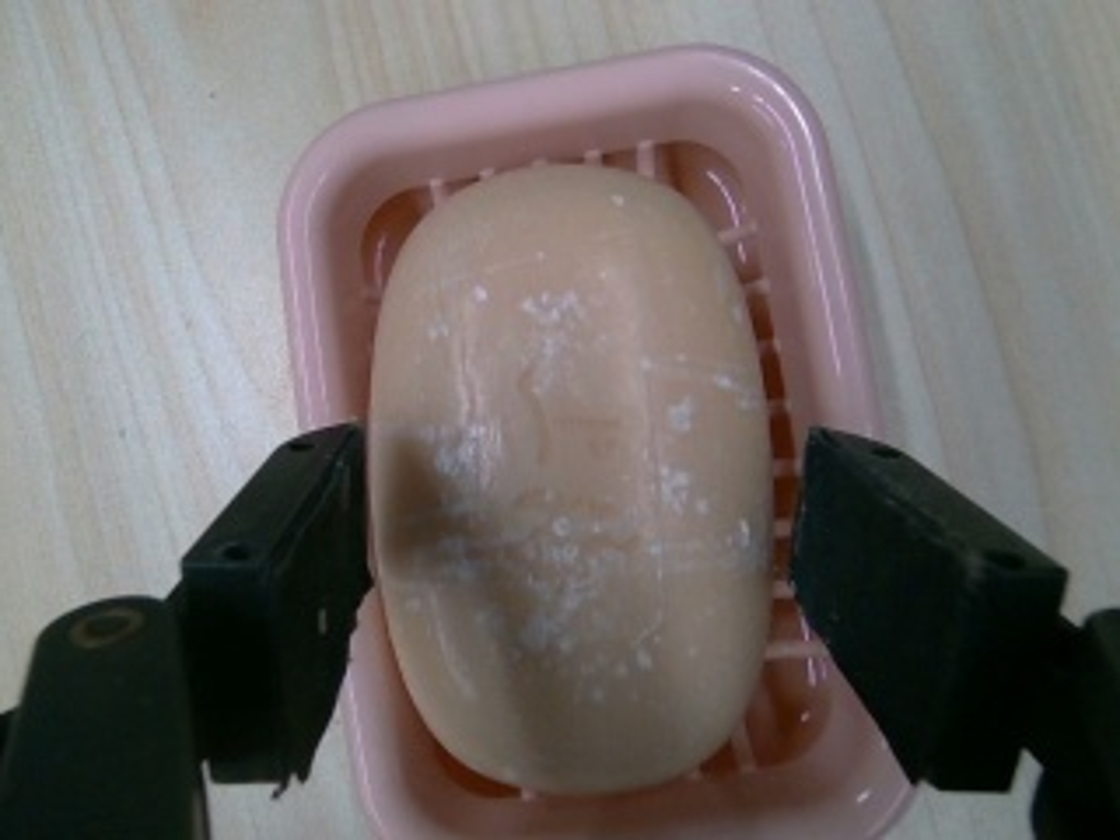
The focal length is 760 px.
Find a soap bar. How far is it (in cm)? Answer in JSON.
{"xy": [572, 432], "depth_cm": 10.2}
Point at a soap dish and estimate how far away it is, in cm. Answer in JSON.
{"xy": [691, 113], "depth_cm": 11.6}
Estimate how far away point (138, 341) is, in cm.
15.4
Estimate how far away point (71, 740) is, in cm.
5.3
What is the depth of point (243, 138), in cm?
15.5
